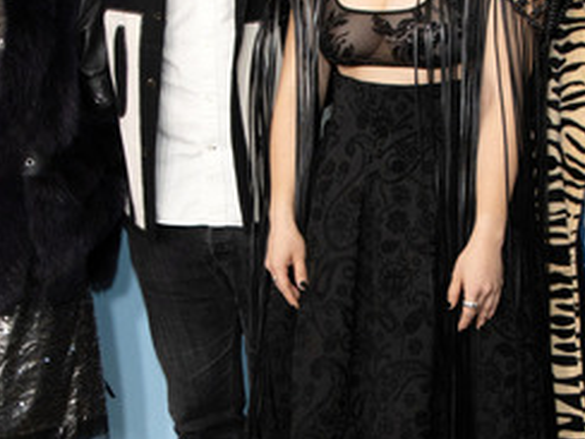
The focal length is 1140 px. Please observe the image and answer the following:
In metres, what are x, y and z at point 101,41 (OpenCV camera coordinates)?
(-0.38, -0.36, 2.28)

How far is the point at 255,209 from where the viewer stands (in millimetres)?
2221

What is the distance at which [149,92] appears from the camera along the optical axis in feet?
7.38

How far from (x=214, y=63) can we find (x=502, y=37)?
61cm

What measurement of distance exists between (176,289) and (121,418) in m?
0.63

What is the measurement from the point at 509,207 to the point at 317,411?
494mm

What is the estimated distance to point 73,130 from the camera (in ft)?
7.30

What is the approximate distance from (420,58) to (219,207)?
1.88ft

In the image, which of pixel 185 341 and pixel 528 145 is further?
pixel 185 341

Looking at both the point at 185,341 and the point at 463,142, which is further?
the point at 185,341

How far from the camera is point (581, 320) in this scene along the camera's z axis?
2.19 m

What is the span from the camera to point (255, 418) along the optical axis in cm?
221

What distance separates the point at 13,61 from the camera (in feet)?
7.07

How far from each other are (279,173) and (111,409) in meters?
1.05

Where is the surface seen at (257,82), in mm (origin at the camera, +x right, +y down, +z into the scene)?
(-66, -261, 2160)

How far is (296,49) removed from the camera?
2057 millimetres

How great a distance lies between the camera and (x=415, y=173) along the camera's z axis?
1.99 m

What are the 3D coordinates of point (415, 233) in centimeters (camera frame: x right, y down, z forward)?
(21, 2, 200)

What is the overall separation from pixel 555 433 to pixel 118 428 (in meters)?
1.16

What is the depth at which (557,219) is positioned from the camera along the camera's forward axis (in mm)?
2148
